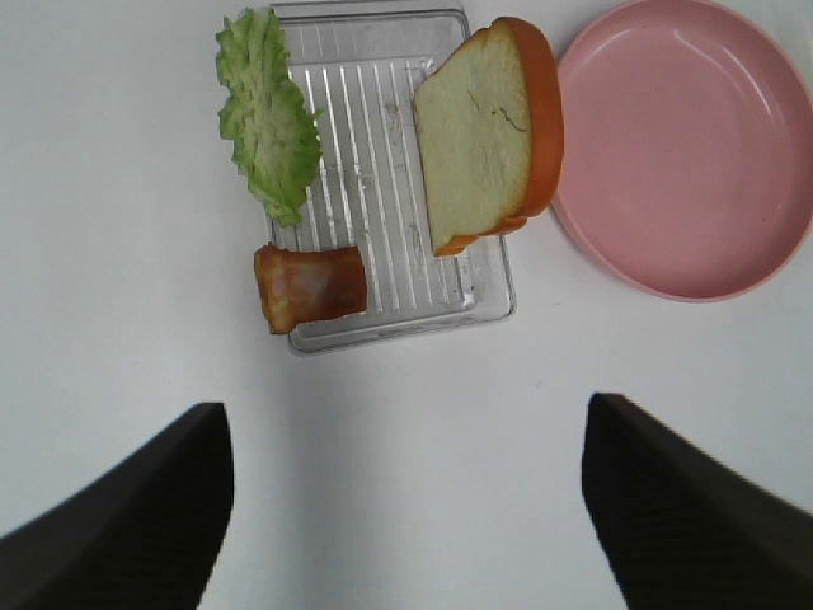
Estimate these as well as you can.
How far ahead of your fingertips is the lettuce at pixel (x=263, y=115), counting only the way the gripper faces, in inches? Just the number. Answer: 9.9
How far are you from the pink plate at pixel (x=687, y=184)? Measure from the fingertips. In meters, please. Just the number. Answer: 0.397
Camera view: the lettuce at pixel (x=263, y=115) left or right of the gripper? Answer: left
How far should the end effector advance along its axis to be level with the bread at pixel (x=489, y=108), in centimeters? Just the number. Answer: 22.0
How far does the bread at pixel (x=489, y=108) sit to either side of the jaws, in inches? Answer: right 1.8
